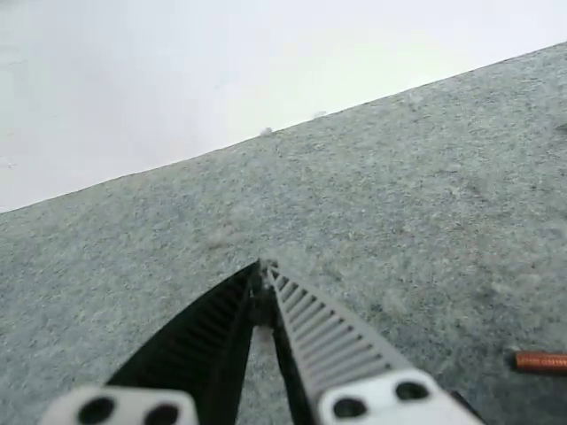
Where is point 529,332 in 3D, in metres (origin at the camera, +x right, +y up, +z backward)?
(0.150, -0.072, -0.244)

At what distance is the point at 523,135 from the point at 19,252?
1.898 feet

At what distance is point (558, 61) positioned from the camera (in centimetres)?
47.1

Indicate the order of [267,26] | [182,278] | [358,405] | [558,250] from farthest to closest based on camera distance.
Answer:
1. [267,26]
2. [182,278]
3. [558,250]
4. [358,405]

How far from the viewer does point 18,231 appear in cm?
53.5

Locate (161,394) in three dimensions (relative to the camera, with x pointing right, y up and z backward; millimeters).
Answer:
(-23, -34, -76)

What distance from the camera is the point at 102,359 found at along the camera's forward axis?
326 millimetres

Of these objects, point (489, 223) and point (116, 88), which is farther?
point (116, 88)

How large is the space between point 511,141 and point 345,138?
6.75 inches

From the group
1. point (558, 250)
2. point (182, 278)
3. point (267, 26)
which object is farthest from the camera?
point (267, 26)

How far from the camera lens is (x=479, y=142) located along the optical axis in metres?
0.399

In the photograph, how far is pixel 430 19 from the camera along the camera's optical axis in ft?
1.540

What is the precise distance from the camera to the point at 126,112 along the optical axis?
0.500 m

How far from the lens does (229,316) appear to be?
10.8 centimetres

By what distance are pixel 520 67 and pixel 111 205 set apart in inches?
20.92

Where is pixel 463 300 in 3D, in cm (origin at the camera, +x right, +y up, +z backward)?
(12.4, -5.8, -27.5)

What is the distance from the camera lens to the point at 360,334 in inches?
3.87

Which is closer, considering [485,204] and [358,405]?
[358,405]

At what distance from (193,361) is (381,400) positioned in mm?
41

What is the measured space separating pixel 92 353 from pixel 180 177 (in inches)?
9.63

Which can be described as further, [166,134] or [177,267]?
[166,134]

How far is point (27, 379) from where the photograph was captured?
334 millimetres

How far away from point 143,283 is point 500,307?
29.7 centimetres
